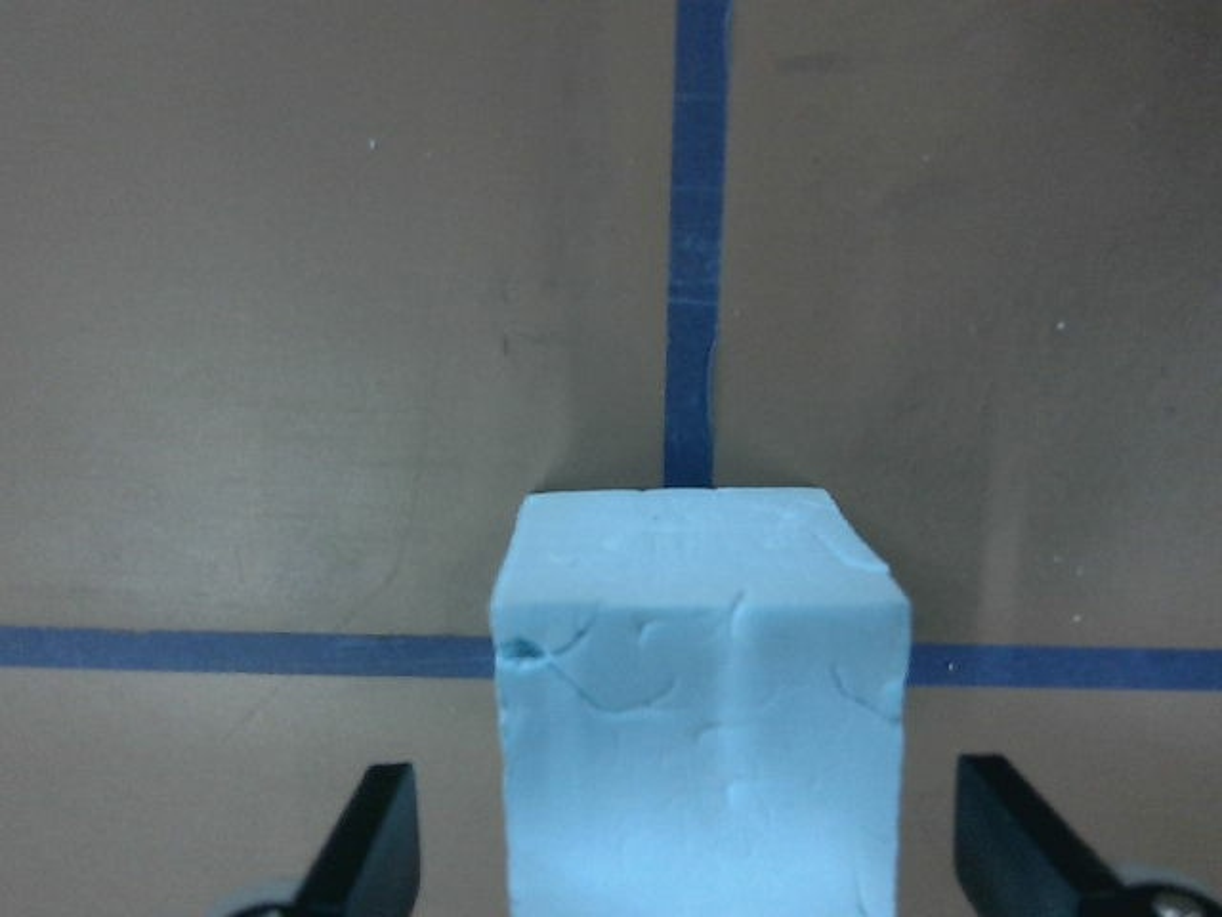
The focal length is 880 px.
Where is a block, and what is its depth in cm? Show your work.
Location: (701, 644)
Edge pixels: (499, 703), (902, 703)
Span in the image = 902 - 499 = 403 px
Physical span ≈ 5.8 cm
Depth = focal length * physical span / span in the image = 880 * 5.8 / 403 = 12.7 cm
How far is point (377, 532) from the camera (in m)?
0.185
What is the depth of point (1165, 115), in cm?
16.3
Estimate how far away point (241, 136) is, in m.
0.166
